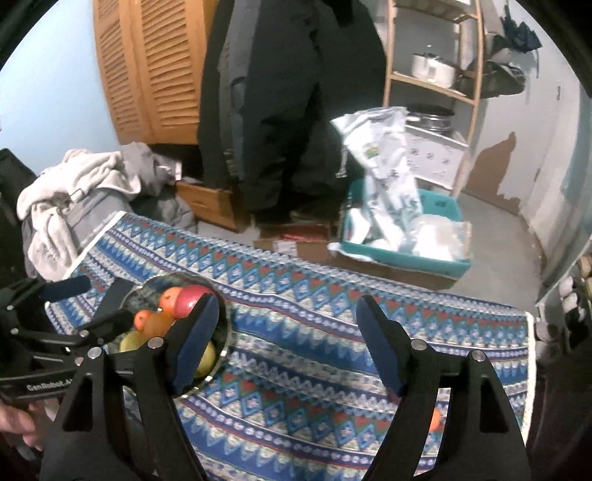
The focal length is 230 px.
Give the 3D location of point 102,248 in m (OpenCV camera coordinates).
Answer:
(-0.496, 0.025, 0.470)

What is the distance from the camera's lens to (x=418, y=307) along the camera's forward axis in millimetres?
344

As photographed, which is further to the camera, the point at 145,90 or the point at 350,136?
the point at 145,90

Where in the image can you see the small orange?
[436, 420]

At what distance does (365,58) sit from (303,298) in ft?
2.138

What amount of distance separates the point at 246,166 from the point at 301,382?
501mm

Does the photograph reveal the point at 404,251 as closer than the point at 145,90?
Yes

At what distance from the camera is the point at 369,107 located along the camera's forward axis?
514 millimetres

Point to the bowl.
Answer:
(222, 318)

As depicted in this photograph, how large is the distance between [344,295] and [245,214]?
0.703 m

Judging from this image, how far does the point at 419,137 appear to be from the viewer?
538 mm

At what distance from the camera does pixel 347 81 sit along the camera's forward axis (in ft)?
1.450

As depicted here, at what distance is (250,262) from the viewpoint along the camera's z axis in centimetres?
44.2

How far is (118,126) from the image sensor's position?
848 mm

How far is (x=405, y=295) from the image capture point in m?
0.360

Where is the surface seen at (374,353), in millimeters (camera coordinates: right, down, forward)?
(36, 46, 79)

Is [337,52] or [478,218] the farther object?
[478,218]

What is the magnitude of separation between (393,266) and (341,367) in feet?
0.928

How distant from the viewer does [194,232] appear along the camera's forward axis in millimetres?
1023
